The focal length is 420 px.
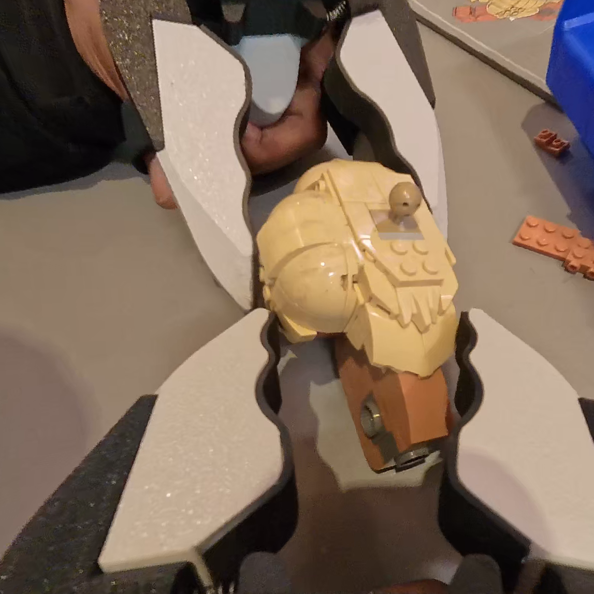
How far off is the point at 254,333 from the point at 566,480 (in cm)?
8.0

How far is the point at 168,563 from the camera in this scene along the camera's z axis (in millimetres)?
60

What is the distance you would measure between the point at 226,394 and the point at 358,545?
8.9 cm

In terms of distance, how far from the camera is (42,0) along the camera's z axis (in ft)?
0.785

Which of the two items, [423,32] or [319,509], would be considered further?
[423,32]

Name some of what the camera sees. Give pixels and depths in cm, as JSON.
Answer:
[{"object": "brown snout block", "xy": [403, 416], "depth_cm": 11.9}]

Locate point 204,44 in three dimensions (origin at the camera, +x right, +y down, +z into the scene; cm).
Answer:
(-2.7, -7.9, 15.2)

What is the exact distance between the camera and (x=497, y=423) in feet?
0.249

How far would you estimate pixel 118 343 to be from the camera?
0.738 feet

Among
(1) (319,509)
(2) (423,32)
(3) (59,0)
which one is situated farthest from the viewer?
(2) (423,32)

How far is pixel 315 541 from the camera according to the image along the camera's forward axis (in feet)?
0.471

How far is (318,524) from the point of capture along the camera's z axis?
0.147 m

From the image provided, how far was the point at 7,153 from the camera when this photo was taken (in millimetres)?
293

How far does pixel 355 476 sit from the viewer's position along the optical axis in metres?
0.151

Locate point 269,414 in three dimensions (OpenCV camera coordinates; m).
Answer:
(-0.005, 0.027, 0.093)

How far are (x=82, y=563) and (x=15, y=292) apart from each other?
24.4cm

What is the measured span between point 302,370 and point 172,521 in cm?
11.9

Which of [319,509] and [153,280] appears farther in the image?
[153,280]
